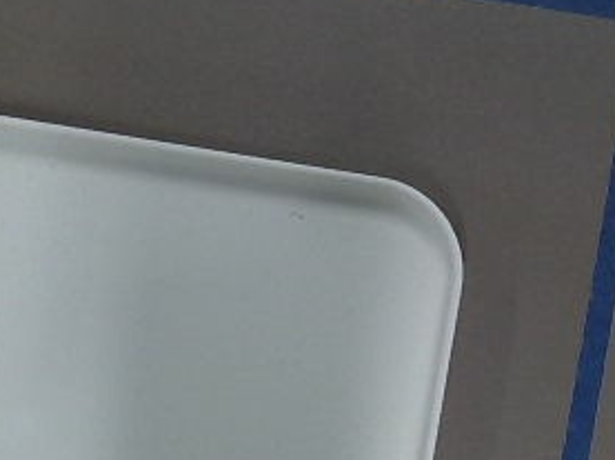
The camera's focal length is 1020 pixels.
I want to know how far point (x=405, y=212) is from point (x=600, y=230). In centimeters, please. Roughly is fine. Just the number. 7
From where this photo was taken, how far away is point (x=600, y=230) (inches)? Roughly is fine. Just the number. 15
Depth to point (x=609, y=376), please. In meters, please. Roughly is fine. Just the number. 0.37
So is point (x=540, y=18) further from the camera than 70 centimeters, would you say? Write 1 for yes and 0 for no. 0
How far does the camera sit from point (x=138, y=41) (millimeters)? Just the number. 410
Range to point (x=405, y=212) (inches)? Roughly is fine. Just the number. 15
